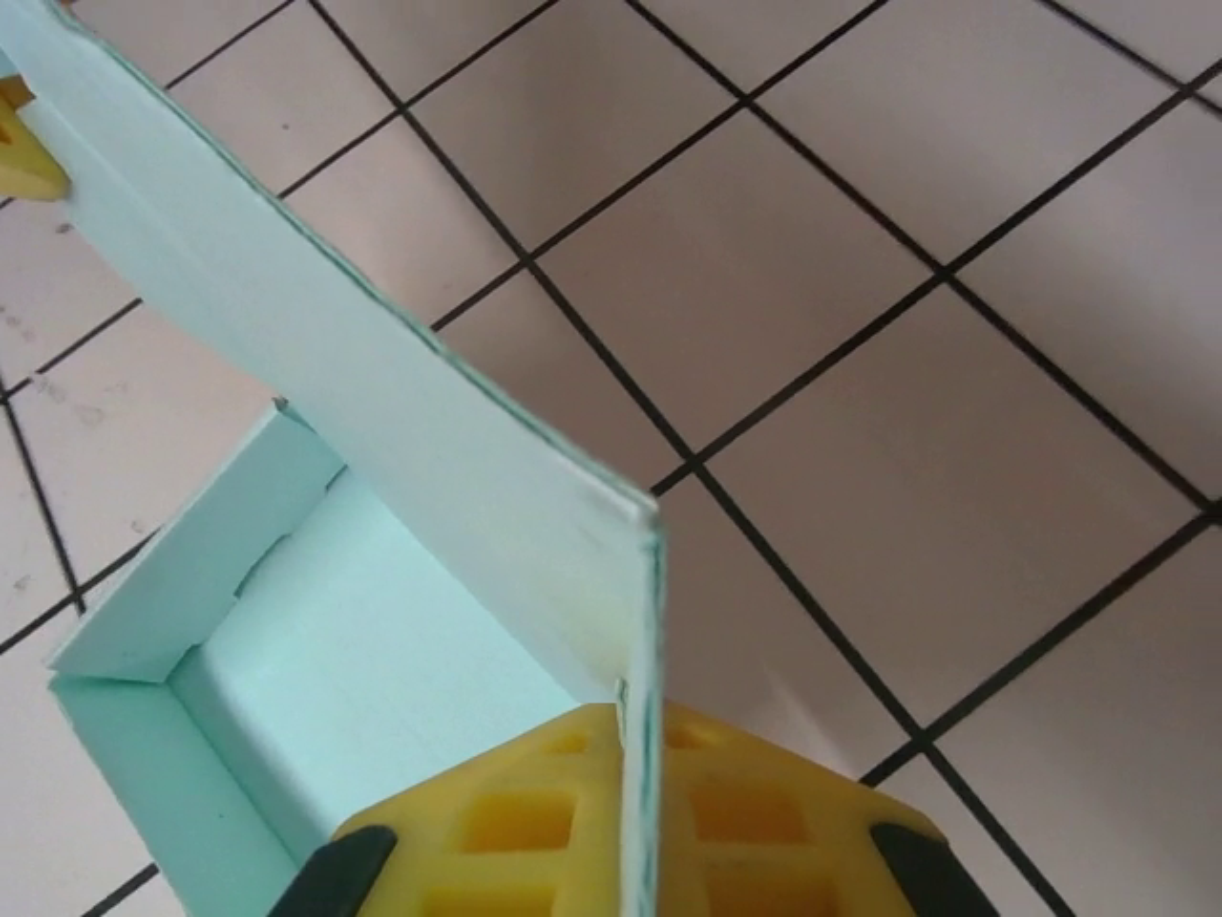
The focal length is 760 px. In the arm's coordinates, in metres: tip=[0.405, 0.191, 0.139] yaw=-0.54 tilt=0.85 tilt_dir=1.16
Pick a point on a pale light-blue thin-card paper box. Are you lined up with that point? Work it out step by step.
Pale light-blue thin-card paper box: at (405, 577)
Spot straight below the gripper: (696, 756)
Offset right in the picture: about -0.089 m
Offset up in the picture: about 0.055 m
Picture right, in the arm's axes = (cos(yaw), sin(yaw)) = (cos(-0.54), sin(-0.54)) = (0.858, -0.514)
Picture up, in the arm's axes = (-sin(yaw), cos(yaw)) = (0.514, 0.858)
Move = offset right * picture right + offset up * picture up = -0.089 * (0.858, -0.514) + 0.055 * (0.514, 0.858) = (-0.048, 0.093) m
Target = tip + move = (0.405, 0.191) + (-0.048, 0.093) = (0.357, 0.284) m
Distance to move = sqrt((-0.048)^2 + 0.093^2) = 0.105 m
Lined up (within 0.02 m)? 0.105 >= 0.02, so no
